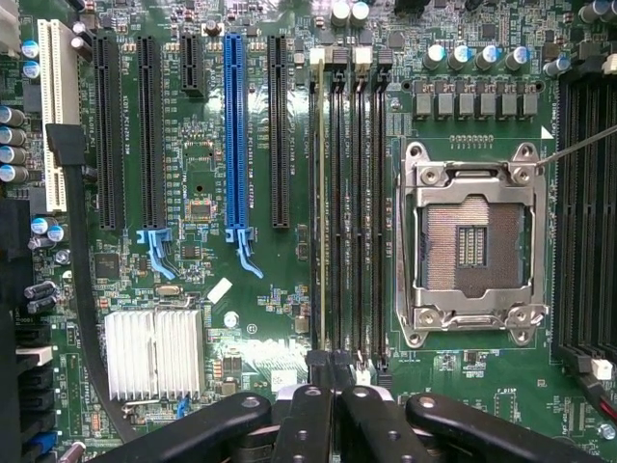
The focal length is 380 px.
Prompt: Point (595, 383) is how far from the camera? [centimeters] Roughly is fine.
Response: Close to 18 cm.

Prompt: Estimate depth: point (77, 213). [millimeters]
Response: I'd say 172 mm.

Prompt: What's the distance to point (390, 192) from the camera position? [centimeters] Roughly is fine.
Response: The depth is 19 cm.

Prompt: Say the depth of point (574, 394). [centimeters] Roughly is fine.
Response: It's roughly 20 cm from the lens.

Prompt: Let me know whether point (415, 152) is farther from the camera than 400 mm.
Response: no

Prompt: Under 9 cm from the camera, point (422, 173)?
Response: no

